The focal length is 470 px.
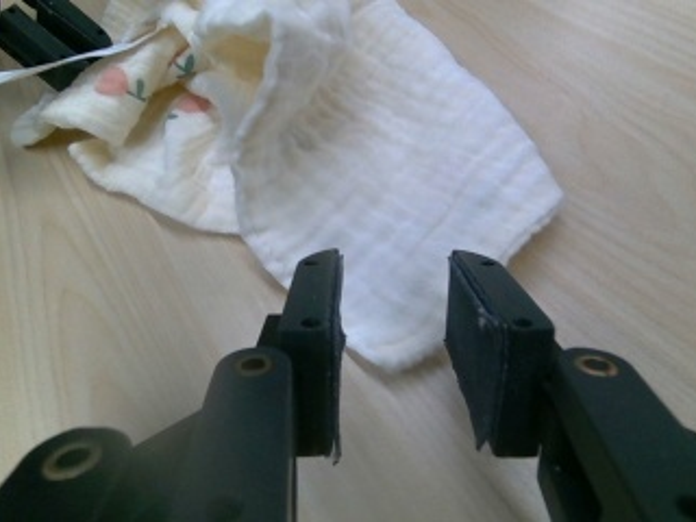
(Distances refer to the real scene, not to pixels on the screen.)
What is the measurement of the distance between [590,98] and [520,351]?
0.133m

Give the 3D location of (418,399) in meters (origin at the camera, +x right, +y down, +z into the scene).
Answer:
(0.019, 0.037, 0.125)

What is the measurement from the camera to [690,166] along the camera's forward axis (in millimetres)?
144

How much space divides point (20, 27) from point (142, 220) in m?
0.113

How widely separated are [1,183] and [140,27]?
97mm

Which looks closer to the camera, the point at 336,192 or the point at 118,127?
the point at 336,192

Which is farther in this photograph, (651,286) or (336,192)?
(336,192)

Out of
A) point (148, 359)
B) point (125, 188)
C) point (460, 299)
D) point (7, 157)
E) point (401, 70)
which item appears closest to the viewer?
point (460, 299)

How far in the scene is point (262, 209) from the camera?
16.3 centimetres

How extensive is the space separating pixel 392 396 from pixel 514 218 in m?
0.058

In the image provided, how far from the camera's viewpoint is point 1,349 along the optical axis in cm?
16.4

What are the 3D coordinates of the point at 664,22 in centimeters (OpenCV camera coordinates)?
(12.2, -9.2, 17.9)

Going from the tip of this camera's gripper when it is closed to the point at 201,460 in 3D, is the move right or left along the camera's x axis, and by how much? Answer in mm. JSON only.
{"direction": "left", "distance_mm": 27}

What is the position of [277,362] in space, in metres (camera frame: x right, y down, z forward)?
(-0.010, 0.015, 0.070)

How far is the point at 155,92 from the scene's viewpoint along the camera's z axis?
218mm

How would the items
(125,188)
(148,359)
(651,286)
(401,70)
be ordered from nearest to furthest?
1. (651,286)
2. (148,359)
3. (401,70)
4. (125,188)

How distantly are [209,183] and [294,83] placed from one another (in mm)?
53

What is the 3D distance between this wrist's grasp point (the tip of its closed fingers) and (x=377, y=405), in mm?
33

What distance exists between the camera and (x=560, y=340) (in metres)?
0.125

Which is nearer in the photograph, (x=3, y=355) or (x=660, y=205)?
(x=660, y=205)

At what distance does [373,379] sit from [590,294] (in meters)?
0.065

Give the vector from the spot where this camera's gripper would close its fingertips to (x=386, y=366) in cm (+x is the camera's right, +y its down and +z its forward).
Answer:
(0.0, 2.1, 1.8)

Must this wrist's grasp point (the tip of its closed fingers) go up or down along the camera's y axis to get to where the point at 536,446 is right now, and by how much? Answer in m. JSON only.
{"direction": "down", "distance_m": 0.022}

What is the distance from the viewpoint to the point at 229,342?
14.6 cm

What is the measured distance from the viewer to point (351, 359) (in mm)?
132

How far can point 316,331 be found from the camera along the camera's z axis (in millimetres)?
73

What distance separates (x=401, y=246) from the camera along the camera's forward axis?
0.447 feet
